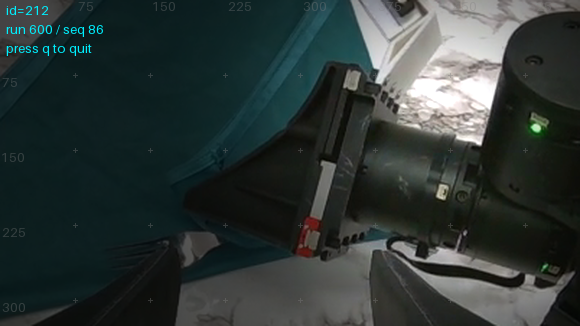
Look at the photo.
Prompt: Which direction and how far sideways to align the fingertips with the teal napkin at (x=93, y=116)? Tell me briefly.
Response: Maybe 5.6 in left.

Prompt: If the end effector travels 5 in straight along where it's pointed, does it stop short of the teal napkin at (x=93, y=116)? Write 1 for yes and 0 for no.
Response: 1

